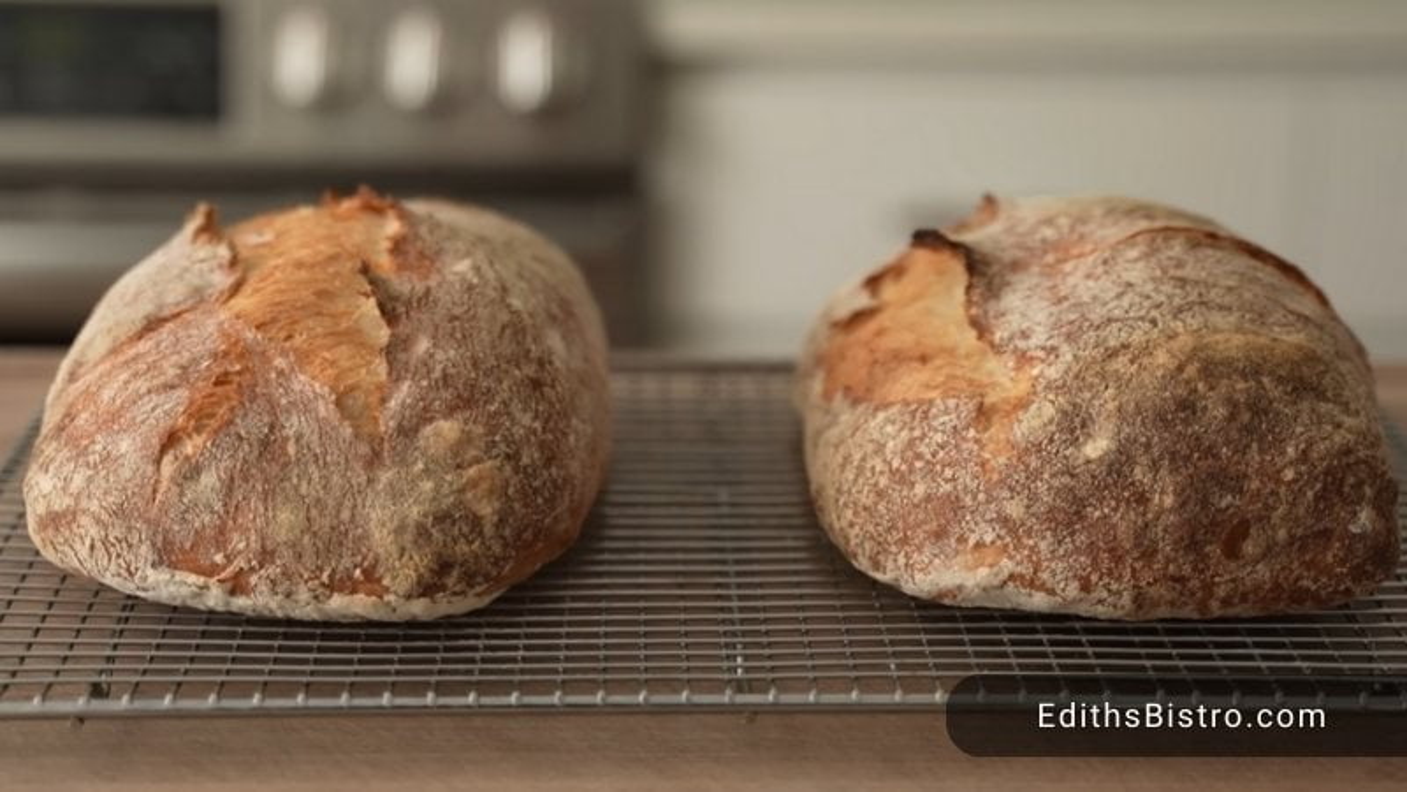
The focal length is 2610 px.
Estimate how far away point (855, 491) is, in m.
0.814
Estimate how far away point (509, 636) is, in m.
0.784
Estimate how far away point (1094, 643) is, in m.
0.786
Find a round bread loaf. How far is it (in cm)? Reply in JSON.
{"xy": [326, 416], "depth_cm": 78.2}
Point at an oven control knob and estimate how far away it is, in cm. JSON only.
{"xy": [535, 64], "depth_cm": 122.1}
